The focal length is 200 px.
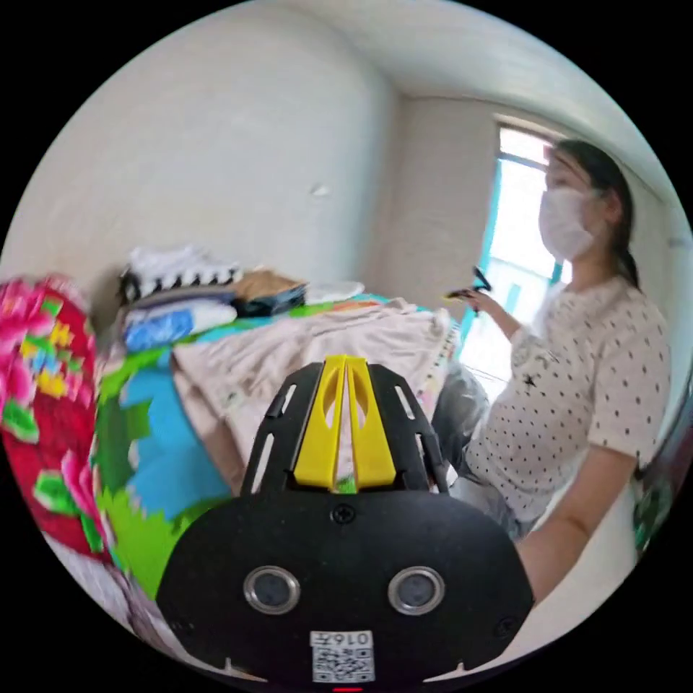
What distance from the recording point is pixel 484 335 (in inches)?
94.41

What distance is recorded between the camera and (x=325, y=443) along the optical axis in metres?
0.072

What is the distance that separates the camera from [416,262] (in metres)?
2.159

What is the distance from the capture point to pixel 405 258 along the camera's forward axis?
2199 millimetres

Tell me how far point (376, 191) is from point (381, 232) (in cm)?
50.2

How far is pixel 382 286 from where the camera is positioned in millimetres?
2471

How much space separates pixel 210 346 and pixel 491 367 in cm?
312.3

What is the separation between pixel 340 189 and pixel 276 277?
1.075 m

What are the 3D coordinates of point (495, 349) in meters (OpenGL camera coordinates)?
(2.010, 0.062, -2.372)

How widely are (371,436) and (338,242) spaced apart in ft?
6.156

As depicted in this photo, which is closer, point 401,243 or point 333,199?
point 333,199

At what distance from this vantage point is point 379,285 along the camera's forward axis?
2.486 m

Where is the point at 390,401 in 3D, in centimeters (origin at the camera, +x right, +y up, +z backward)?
(1.9, -2.1, -8.8)

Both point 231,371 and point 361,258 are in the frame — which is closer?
point 231,371

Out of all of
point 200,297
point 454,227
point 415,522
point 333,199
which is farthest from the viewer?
point 454,227

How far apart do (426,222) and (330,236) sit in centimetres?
118.6

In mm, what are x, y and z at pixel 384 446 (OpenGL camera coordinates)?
(13, -34, -70)

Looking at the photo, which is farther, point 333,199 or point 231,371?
point 333,199

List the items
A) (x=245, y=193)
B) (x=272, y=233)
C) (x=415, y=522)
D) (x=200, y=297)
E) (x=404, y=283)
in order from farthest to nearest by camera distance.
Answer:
(x=404, y=283) → (x=272, y=233) → (x=245, y=193) → (x=200, y=297) → (x=415, y=522)

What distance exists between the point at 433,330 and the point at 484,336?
2.013m

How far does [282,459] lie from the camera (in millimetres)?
65

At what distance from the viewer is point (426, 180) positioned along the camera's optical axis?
1.688 m

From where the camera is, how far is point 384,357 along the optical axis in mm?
649
